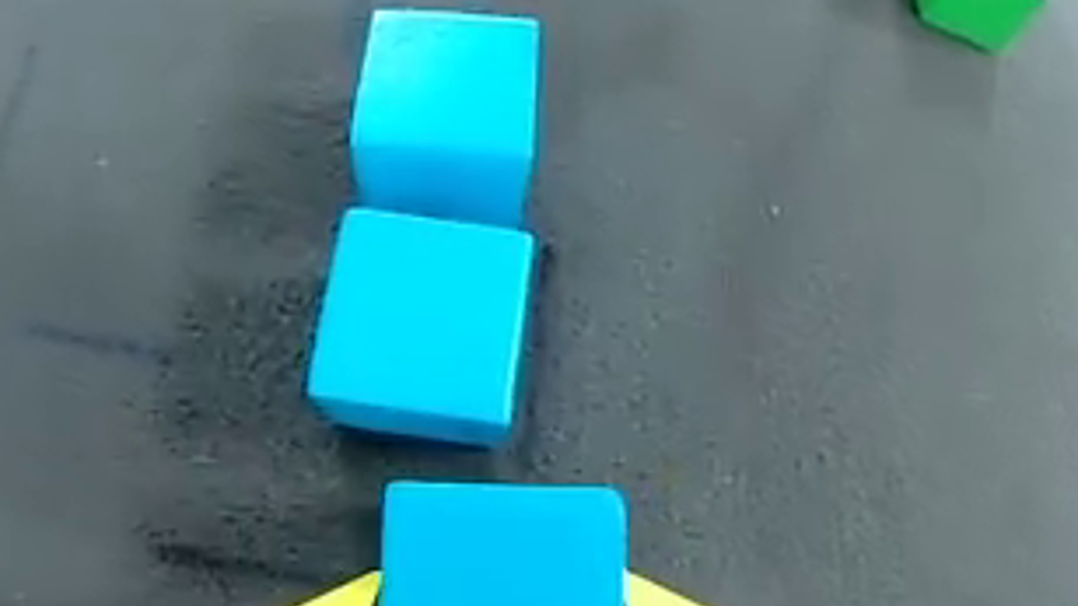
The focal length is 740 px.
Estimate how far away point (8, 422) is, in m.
0.13
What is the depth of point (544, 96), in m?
0.16
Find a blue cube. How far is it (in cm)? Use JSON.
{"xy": [449, 78], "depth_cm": 12.2}
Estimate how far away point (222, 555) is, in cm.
12.3
